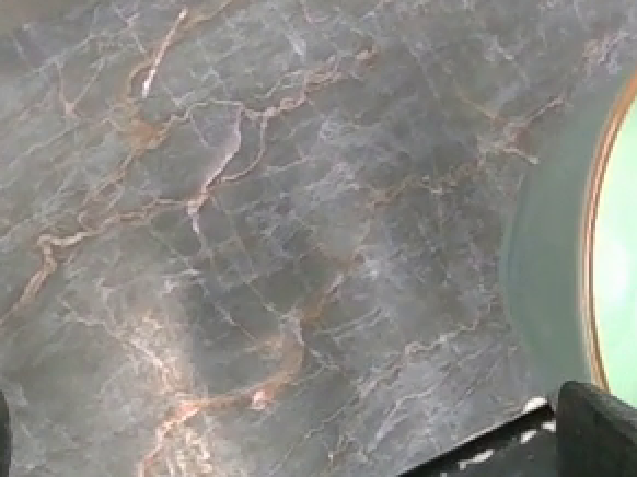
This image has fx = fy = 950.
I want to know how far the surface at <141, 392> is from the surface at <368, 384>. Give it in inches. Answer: 3.1 inches.
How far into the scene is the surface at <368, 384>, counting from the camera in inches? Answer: 12.7 inches.
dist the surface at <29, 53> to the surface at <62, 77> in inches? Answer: 0.5 inches.
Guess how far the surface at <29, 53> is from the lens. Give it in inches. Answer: 11.4 inches.
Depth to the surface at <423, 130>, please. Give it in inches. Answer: 13.6 inches.
